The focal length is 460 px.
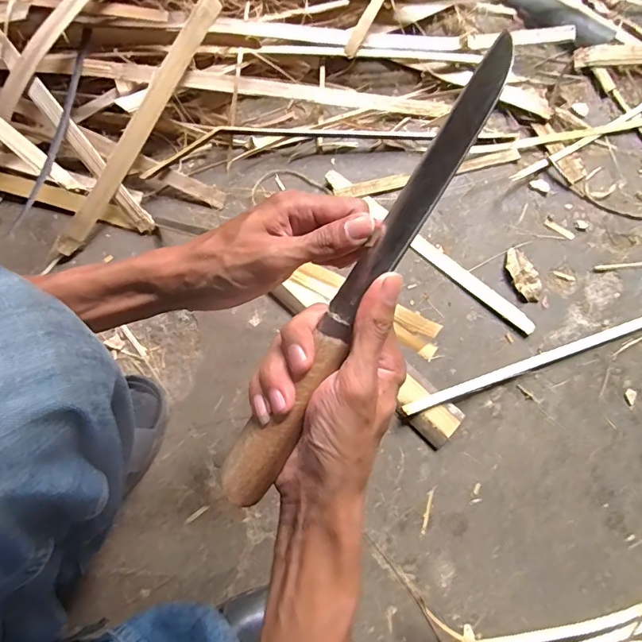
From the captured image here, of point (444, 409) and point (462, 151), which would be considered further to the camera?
point (444, 409)

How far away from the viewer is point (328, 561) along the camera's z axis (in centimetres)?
25.2

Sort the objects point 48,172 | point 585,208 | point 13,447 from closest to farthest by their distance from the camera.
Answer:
point 13,447
point 48,172
point 585,208

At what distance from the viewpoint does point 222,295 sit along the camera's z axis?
0.295 metres

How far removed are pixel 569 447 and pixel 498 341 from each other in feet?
0.499

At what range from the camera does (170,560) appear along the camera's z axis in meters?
0.527

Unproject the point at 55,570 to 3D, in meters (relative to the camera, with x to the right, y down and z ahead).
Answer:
(-0.302, 0.284, 0.519)

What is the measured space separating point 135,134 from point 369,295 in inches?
17.93

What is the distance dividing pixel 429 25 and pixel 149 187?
1.523 feet

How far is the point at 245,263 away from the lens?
275 mm

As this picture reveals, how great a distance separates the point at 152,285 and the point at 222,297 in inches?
1.72

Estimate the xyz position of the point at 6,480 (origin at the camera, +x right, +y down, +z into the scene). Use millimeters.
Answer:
(-109, 55, 158)

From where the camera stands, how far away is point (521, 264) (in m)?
0.599

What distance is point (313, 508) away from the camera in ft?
0.834

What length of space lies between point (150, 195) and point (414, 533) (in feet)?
1.794

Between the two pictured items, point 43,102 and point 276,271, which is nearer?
point 276,271

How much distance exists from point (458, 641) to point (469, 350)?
329mm

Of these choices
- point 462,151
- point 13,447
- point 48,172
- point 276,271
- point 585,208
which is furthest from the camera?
point 585,208

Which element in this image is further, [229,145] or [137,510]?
[229,145]

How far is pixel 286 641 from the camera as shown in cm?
25.4

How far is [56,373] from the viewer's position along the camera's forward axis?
175 millimetres

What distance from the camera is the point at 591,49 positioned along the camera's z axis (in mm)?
637

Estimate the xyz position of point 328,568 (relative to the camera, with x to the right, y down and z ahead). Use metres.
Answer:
(0.004, 0.136, 0.252)
